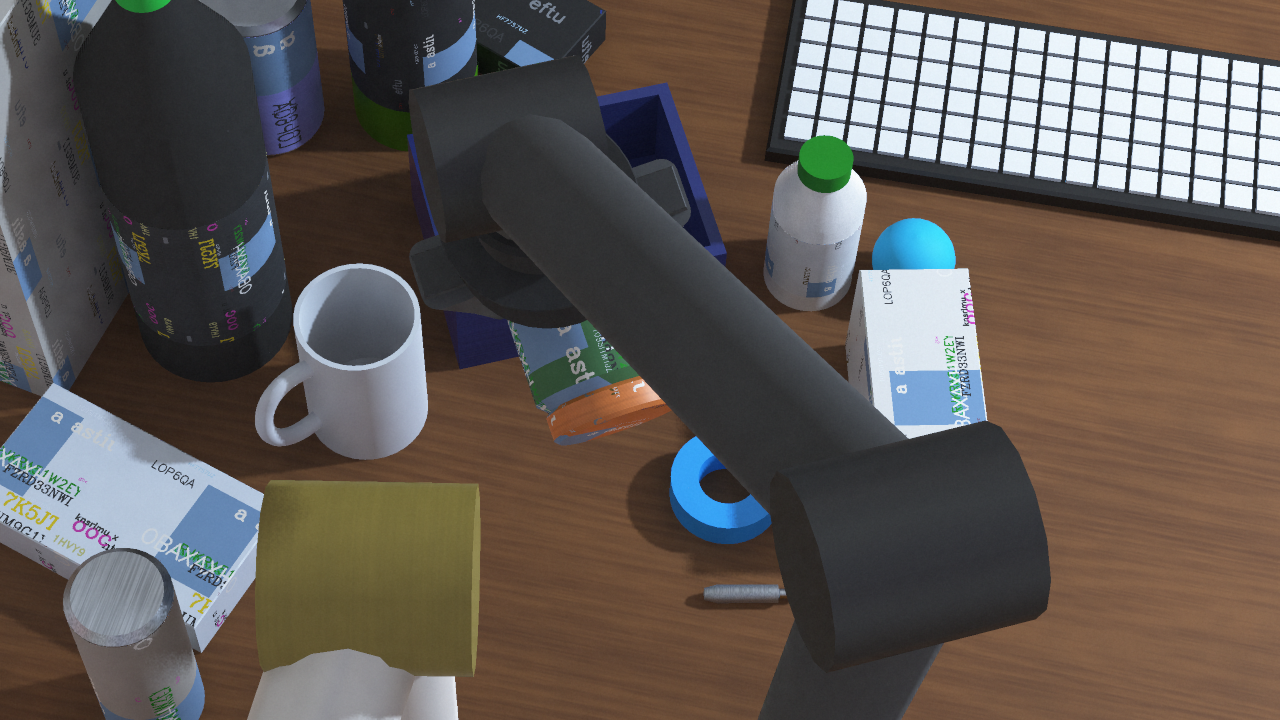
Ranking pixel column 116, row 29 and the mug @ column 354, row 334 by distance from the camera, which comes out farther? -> The mug @ column 354, row 334.
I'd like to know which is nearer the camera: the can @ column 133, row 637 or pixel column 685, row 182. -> The can @ column 133, row 637.
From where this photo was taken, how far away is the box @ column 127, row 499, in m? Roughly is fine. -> 1.3 m.
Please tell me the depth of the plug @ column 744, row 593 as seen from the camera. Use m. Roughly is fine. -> 1.3 m.
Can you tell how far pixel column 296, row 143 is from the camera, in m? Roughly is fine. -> 1.5 m.
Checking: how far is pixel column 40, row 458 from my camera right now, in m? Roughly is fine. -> 1.3 m.
